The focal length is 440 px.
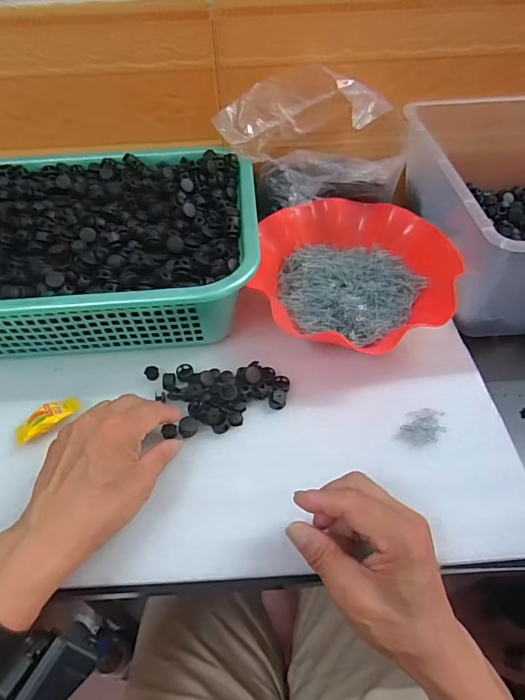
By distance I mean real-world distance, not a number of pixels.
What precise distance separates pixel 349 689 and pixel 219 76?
67.6 centimetres

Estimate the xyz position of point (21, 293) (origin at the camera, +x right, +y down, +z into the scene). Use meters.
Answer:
(-0.229, -0.053, 0.415)

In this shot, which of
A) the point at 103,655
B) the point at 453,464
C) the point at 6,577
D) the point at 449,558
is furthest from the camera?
the point at 103,655

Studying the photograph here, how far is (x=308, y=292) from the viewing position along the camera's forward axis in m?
0.48

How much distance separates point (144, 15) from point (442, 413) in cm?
51.8

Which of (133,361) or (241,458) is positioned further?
(133,361)

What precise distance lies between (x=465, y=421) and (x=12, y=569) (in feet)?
1.20

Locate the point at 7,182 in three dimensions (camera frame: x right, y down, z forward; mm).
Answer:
(-308, -203, 529)

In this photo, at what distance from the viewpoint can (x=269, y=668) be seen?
18.54 inches

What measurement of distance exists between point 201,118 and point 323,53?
163 mm

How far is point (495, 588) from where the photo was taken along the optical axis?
3.079ft

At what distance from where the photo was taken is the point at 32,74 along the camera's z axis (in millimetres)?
499

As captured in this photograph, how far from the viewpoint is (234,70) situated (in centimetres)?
51.6

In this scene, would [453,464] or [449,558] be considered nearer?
[449,558]

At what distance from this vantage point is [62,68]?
0.50m

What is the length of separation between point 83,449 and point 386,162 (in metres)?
0.43

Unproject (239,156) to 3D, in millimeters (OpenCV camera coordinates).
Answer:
(-28, -239, 539)

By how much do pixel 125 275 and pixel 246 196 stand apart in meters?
0.16

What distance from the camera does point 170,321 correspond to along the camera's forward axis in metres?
0.42

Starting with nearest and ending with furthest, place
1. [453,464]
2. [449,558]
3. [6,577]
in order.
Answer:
1. [6,577]
2. [449,558]
3. [453,464]

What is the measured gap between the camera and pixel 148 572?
0.33 m

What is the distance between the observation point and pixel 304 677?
18.43 inches
